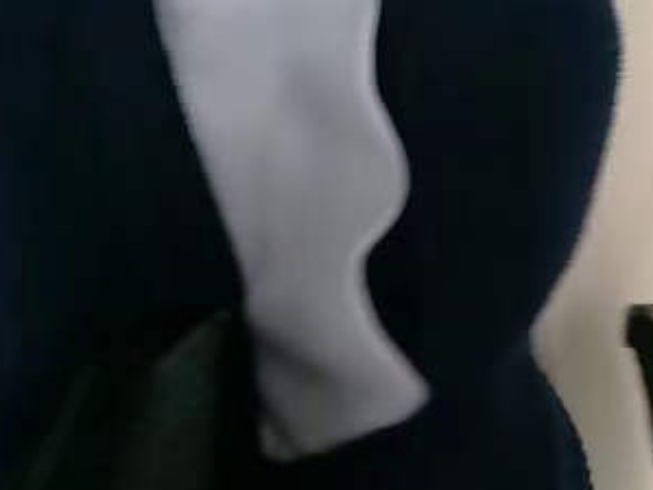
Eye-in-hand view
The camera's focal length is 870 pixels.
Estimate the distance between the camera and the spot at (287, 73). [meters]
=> 0.094
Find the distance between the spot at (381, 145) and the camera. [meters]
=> 0.091
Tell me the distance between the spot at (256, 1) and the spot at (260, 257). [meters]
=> 0.028
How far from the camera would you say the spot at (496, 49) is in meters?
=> 0.091
